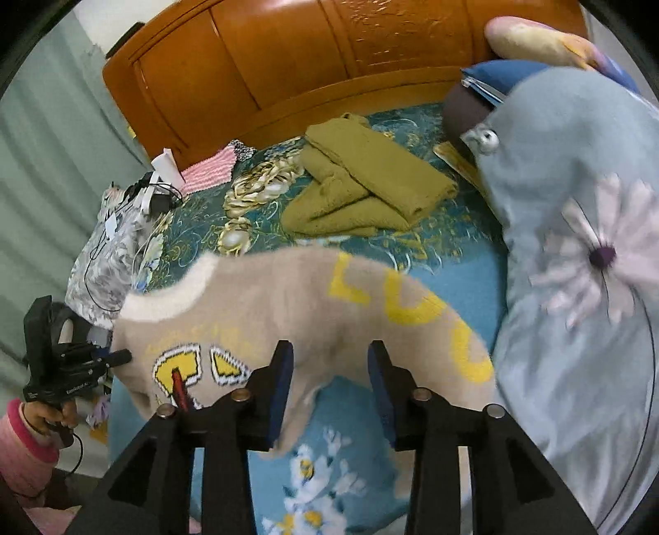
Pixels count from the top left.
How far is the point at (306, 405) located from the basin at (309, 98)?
not in the image
Work out how far the folded olive garment is from the camera's viewpoint.
37.9 cm
